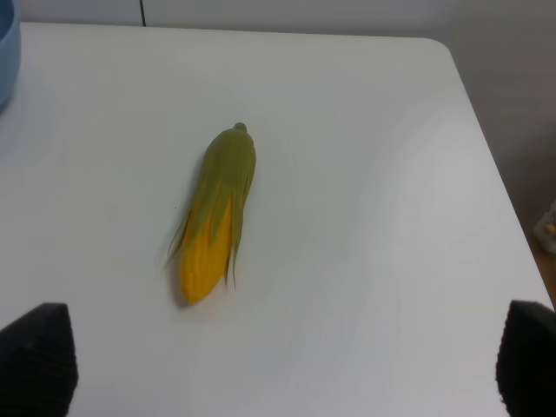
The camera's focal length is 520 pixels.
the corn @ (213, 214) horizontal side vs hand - left
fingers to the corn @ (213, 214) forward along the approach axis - 294 millimeters
